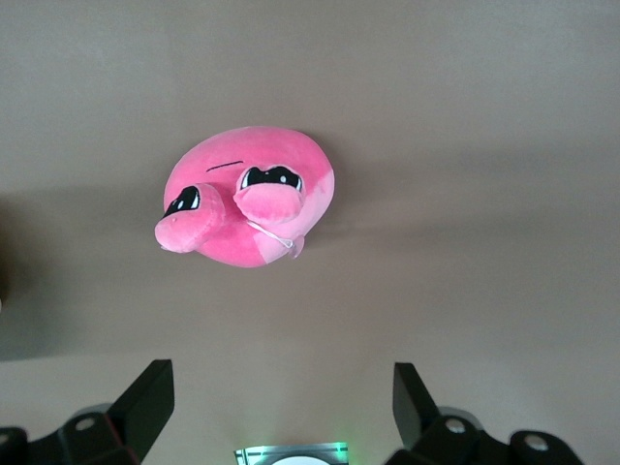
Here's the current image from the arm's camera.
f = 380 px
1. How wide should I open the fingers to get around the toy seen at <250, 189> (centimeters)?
Approximately 16.1 centimeters.
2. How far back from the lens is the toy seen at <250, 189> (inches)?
Its depth is about 11.4 inches.
